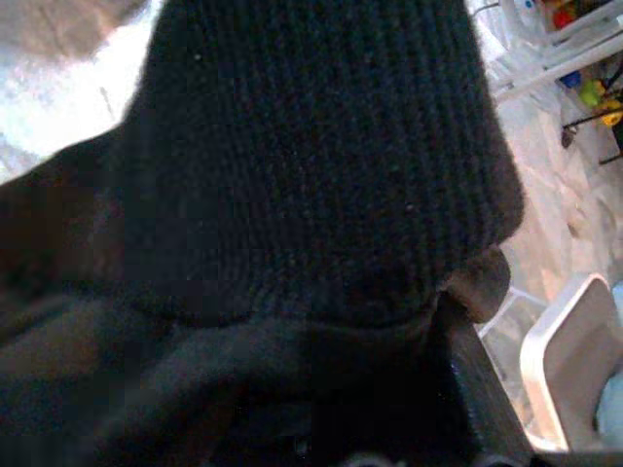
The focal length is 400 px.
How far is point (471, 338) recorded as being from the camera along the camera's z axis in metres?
0.070

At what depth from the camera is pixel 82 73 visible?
2.393 ft

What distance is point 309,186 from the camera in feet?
0.184

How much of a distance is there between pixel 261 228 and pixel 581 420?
939 mm

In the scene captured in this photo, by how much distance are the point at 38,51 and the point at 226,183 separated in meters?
0.857

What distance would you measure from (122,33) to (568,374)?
1.078 meters

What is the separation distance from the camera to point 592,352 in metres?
0.796

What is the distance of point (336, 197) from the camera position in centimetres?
5.6

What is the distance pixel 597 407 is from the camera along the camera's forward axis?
78.1cm

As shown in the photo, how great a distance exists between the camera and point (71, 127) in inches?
27.87

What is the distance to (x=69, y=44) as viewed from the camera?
28.66 inches

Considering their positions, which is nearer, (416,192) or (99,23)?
(416,192)

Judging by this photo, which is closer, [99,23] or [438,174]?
[438,174]

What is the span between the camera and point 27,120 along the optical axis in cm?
67.8

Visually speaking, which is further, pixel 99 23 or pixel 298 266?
pixel 99 23

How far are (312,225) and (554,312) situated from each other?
0.864 meters

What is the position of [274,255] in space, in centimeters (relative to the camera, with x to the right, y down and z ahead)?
(-0.6, 0.4, 5.8)

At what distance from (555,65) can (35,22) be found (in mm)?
963

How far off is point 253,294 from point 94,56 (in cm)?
86.2

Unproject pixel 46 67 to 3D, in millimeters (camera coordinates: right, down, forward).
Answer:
(-473, -287, 703)

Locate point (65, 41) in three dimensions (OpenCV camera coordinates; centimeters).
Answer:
(-45.3, -34.5, 72.6)
